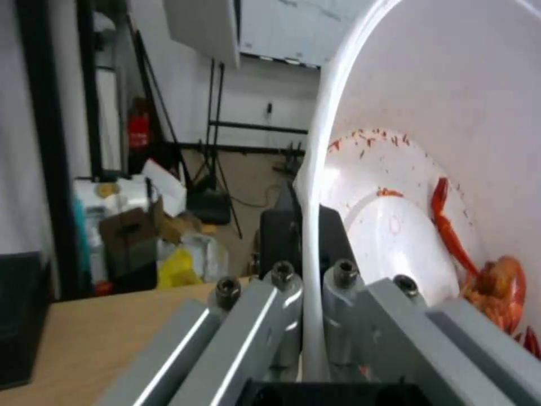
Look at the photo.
proximity winner the spot at pixel 315,61 vs the spot at pixel 155,39:
spot at pixel 155,39
closer to viewer the spot at pixel 97,95 vs the spot at pixel 61,329:
spot at pixel 61,329
the spot at pixel 141,78 range from camera (centimeters):
225.4
more remote of the spot at pixel 471,290 and the spot at pixel 44,314:
spot at pixel 44,314
the spot at pixel 44,314 to the spot at pixel 97,95 dist (centimeters):
74.6
